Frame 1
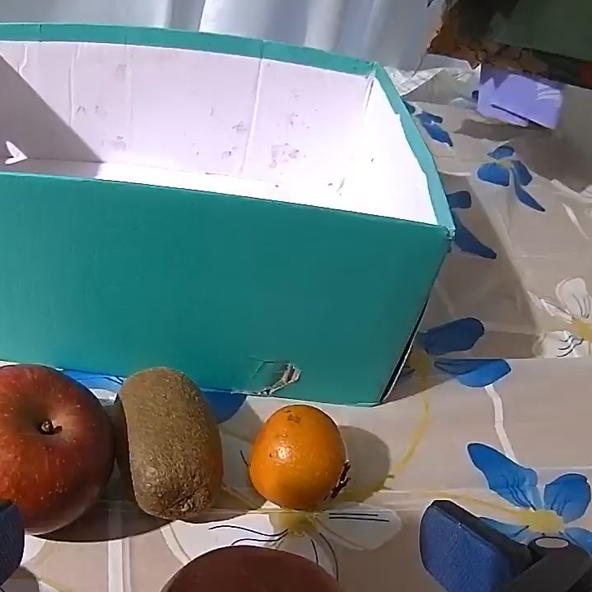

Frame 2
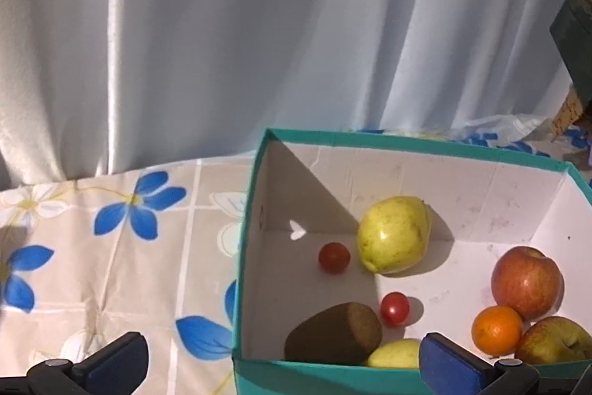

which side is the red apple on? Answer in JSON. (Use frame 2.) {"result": "right"}
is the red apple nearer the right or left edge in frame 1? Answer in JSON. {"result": "left"}
